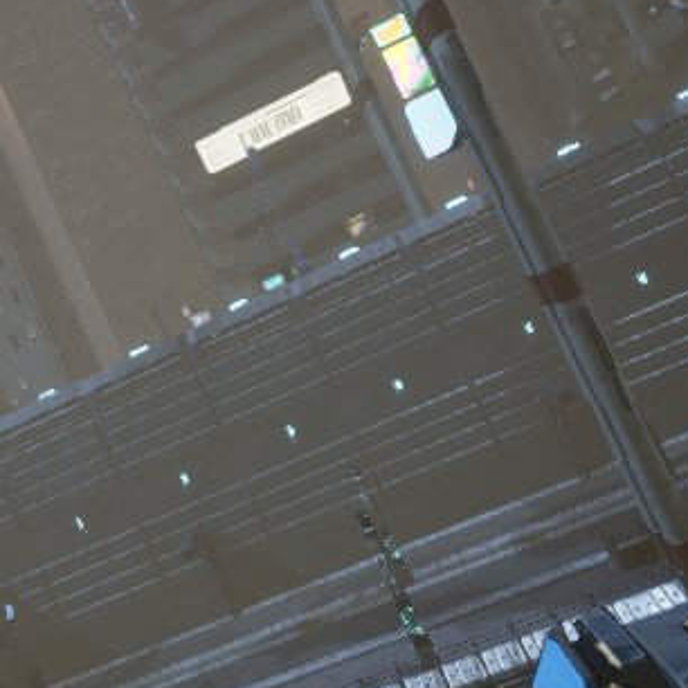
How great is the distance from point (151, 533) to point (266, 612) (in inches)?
274

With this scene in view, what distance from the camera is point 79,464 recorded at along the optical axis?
35.9 metres

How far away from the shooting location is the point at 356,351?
35922 mm

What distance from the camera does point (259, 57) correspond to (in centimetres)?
4703

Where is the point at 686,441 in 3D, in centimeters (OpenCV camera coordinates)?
(1480, 433, 3544)

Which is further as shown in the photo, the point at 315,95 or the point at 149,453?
the point at 315,95

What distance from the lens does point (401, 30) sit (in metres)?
23.5

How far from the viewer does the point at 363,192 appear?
47208 millimetres

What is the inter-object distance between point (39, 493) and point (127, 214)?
43.1m

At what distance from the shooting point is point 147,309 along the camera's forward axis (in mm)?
72943

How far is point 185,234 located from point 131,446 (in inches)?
1666

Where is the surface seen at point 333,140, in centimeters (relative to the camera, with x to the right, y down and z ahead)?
(-99, -1357, 4837)

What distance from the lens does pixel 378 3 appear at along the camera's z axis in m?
71.2

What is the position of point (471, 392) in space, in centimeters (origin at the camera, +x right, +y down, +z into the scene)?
(573, 229, 3615)

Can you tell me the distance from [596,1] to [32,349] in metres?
43.8

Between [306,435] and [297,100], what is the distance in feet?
73.8

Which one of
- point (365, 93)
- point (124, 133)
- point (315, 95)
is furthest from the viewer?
point (124, 133)

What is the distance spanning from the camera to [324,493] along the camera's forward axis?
36.1m

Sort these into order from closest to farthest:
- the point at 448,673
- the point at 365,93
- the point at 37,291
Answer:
the point at 448,673 < the point at 365,93 < the point at 37,291

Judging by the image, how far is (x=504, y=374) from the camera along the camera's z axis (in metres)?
36.1

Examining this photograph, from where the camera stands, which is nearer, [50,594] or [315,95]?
[50,594]

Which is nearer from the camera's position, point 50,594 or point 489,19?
point 50,594

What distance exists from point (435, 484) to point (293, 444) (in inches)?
279
